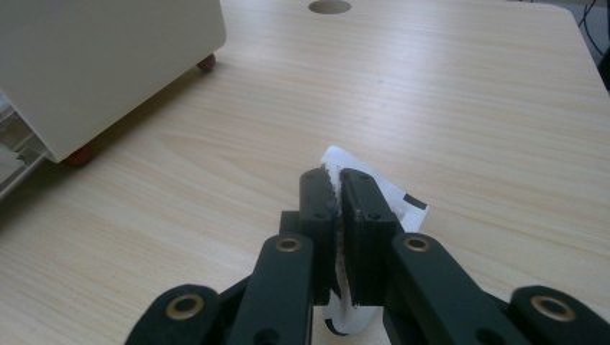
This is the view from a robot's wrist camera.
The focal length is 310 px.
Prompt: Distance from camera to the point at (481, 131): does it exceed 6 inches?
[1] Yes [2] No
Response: 1

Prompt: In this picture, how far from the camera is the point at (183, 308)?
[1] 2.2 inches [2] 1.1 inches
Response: 1

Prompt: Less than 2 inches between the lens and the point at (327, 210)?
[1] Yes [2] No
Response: 2

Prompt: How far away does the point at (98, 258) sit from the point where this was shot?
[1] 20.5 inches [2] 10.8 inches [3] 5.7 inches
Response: 3

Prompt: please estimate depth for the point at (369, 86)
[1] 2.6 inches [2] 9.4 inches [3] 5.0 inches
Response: 2

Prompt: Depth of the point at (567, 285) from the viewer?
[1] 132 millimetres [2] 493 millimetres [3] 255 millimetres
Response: 1

